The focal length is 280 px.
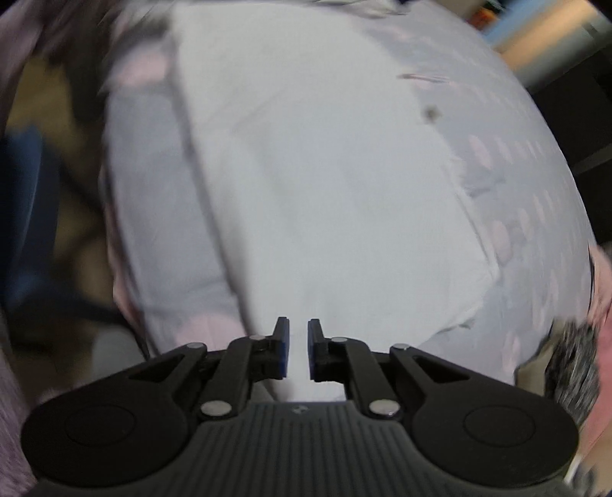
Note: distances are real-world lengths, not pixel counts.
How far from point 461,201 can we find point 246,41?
14.06 inches

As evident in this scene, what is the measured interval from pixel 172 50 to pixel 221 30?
77 millimetres

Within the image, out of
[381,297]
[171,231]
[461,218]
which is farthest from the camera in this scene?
[461,218]

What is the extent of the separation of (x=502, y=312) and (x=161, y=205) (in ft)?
1.462

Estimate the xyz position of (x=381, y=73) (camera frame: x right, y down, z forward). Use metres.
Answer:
(0.123, -0.278, 0.363)

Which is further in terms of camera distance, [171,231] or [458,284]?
[458,284]

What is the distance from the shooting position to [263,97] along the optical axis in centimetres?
26.1

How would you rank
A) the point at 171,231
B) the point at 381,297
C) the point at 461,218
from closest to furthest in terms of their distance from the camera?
the point at 171,231, the point at 381,297, the point at 461,218

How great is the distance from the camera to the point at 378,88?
34.5cm

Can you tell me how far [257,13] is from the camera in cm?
30.2

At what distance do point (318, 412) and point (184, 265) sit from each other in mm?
170

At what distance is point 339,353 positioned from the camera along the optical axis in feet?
0.304

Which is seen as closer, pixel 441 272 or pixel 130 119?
pixel 130 119

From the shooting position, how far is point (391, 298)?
0.256m

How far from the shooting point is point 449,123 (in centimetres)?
40.5

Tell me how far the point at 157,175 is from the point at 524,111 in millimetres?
1342

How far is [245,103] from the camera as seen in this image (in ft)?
0.822

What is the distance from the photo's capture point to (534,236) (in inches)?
18.10

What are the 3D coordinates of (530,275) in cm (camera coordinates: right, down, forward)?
(43.2, 4.2, 40.6)

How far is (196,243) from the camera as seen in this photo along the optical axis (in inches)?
8.02

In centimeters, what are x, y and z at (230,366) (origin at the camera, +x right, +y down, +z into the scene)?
(-2.0, 3.2, 7.3)

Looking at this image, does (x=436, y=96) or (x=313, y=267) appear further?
(x=436, y=96)

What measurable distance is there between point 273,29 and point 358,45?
14.9 centimetres
